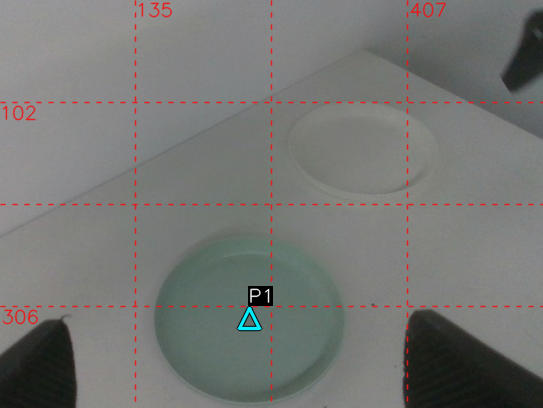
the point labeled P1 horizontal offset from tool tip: right 1.0 inches
